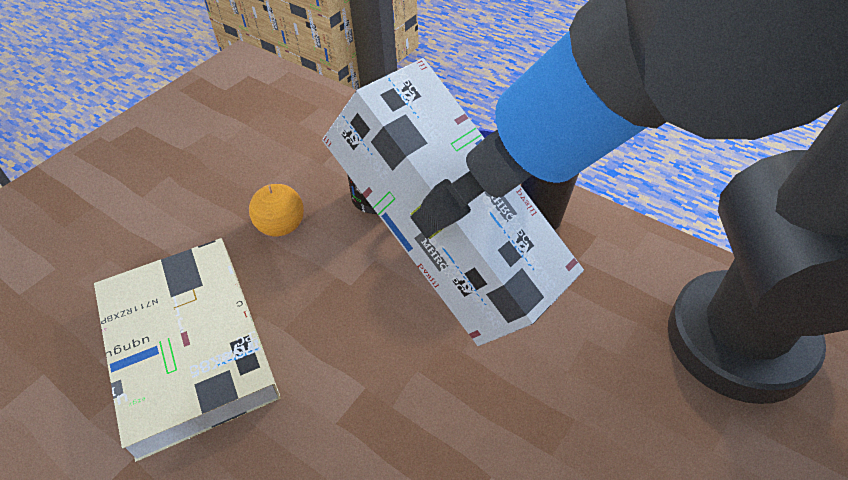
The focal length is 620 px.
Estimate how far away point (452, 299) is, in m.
0.49
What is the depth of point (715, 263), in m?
0.69
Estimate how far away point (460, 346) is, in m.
0.63
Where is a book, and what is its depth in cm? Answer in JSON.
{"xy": [181, 349], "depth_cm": 60.0}
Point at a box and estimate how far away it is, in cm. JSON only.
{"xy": [477, 252], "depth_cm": 44.0}
